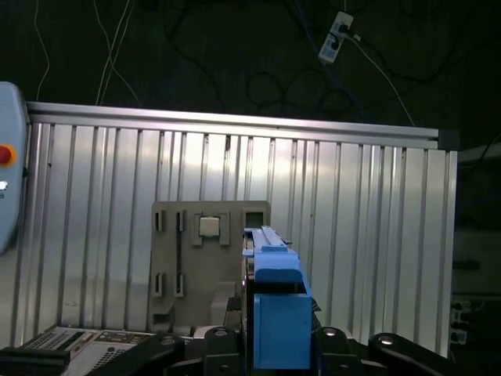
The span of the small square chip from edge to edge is 0.033 m.
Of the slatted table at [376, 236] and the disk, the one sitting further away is the slatted table.
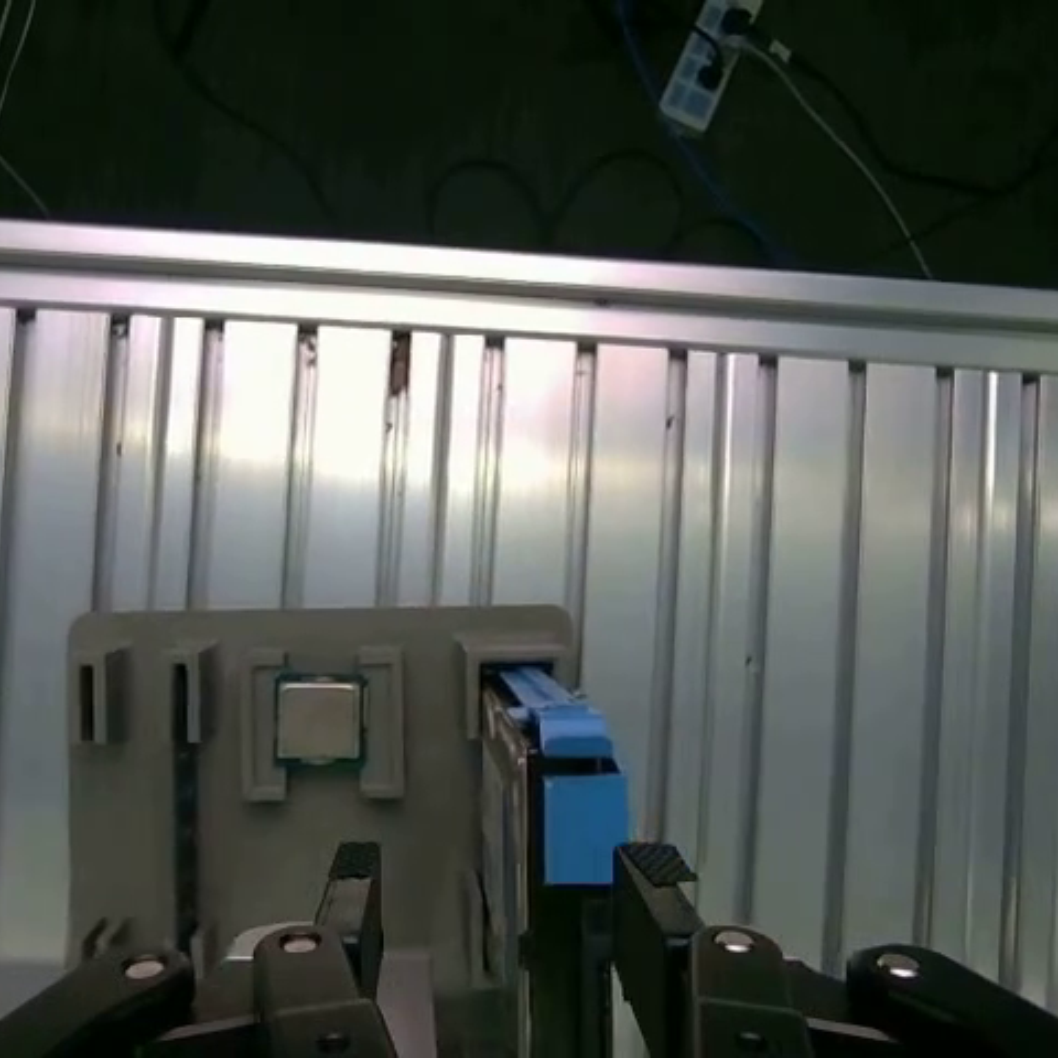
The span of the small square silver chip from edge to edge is 0.033 m.
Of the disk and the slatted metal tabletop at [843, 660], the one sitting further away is the slatted metal tabletop.
